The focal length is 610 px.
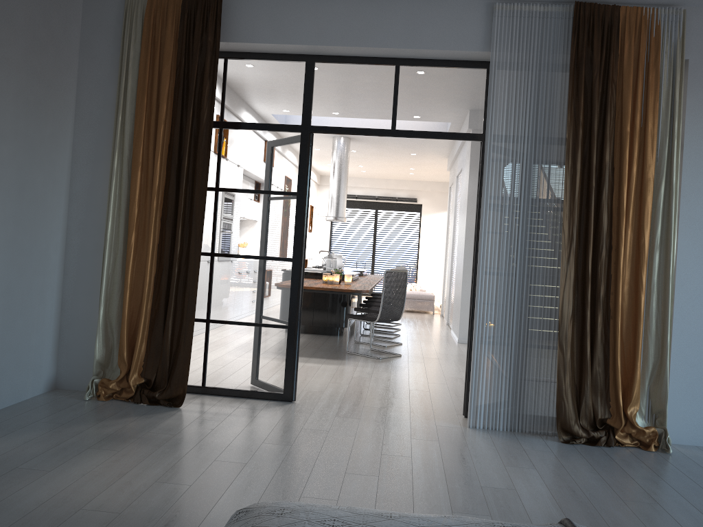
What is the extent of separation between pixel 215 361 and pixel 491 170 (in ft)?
8.40

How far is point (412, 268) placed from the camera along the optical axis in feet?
56.9

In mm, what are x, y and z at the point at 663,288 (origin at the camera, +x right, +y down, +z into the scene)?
(2149, 282, 4192)

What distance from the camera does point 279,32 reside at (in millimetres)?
4542

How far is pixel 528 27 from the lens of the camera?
435 cm

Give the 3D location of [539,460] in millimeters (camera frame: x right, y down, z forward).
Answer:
(1139, 1294, 3691)

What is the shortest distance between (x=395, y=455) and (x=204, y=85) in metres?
2.89

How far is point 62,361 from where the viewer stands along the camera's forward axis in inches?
183

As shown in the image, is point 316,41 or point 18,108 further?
point 316,41

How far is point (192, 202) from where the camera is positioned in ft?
14.6

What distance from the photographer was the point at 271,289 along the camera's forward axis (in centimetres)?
474

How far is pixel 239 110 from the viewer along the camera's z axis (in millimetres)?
4786

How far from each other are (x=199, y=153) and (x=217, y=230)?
0.66 m

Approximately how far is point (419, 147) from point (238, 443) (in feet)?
29.8

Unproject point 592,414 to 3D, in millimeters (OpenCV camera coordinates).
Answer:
(1641, 1137, 4138)

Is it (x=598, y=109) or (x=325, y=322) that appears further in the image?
(x=325, y=322)

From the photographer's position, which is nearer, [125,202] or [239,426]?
[239,426]

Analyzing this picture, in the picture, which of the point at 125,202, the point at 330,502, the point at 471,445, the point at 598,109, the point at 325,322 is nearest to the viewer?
the point at 330,502

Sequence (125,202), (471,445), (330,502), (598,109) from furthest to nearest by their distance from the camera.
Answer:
(125,202) > (598,109) > (471,445) > (330,502)

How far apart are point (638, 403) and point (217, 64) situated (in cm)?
379

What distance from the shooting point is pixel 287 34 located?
4.53 metres

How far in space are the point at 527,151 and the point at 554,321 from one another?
47.8 inches

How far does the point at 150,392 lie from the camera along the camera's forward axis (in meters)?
4.39
